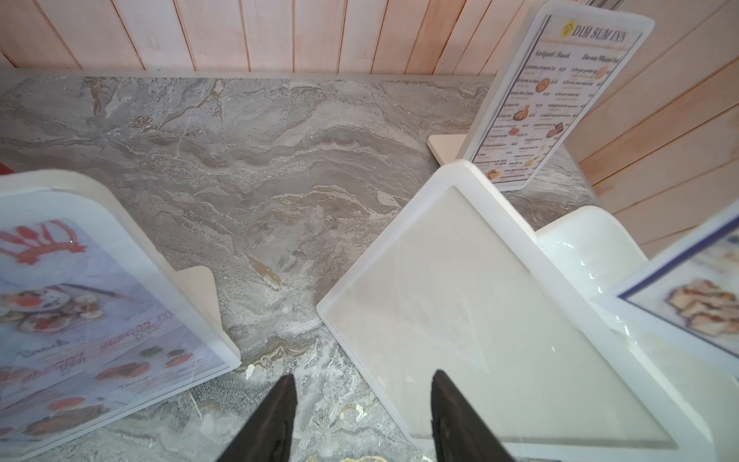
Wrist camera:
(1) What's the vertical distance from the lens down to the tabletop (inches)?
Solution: 11.8 in
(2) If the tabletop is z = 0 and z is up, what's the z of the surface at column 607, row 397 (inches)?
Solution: 7.6 in
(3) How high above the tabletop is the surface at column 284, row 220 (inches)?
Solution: 0.0 in
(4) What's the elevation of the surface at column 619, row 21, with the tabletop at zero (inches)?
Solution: 8.1 in
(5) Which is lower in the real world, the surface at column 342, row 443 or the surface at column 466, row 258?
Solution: the surface at column 342, row 443
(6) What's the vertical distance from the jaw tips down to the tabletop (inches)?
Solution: 7.7 in
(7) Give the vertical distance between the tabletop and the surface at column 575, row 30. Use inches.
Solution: 7.7 in
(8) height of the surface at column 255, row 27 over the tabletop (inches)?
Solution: 1.7 in
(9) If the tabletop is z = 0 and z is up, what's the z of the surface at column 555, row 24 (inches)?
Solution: 7.8 in
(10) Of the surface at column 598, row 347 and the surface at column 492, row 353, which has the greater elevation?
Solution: the surface at column 598, row 347
